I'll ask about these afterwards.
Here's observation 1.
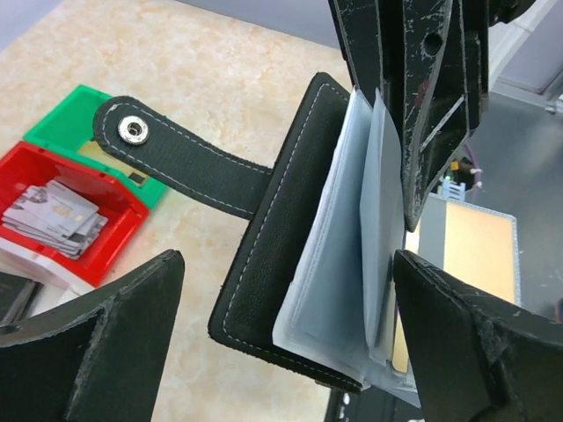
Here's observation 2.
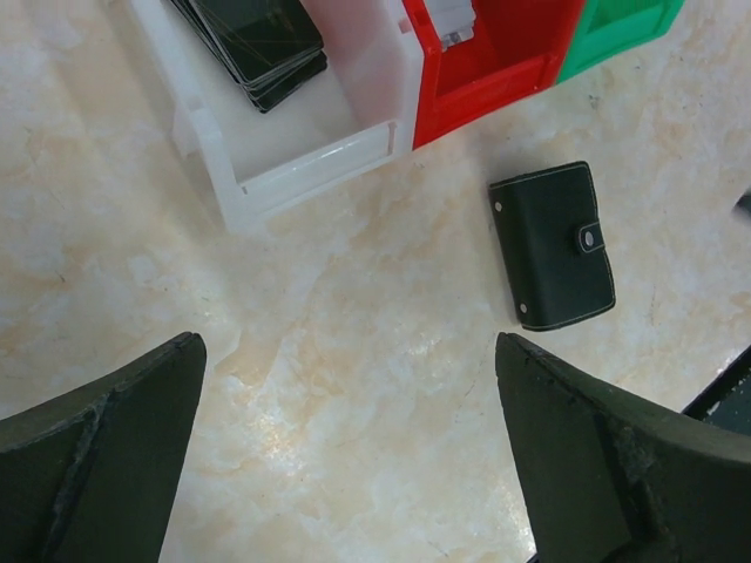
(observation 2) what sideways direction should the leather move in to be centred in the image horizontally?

Left.

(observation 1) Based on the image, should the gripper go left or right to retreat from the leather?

Right.

